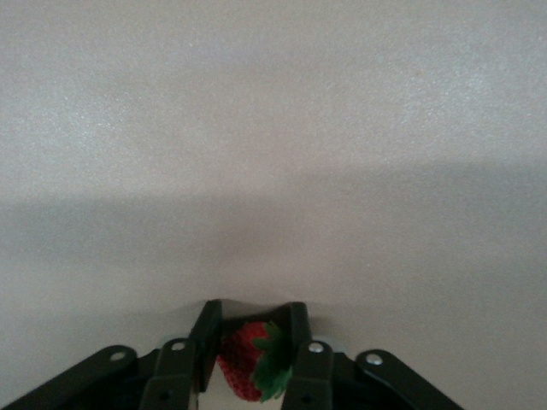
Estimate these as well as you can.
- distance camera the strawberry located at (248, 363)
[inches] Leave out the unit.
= 5.5
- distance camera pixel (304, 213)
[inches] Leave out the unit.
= 5.8
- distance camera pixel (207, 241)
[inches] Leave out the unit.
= 5.9
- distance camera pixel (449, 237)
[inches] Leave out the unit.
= 5.7
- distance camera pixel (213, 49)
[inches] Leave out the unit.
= 5.4
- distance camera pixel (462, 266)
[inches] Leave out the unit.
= 5.8
